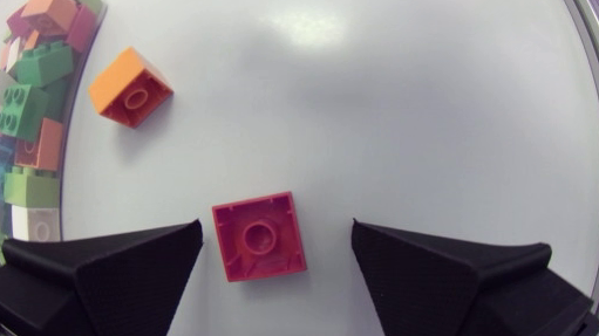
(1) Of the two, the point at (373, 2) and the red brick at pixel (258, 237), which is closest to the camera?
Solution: The red brick at pixel (258, 237) is nearer.
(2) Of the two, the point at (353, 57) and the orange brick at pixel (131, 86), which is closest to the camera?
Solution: The orange brick at pixel (131, 86) is nearer.
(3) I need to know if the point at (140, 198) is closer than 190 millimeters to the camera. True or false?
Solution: True.
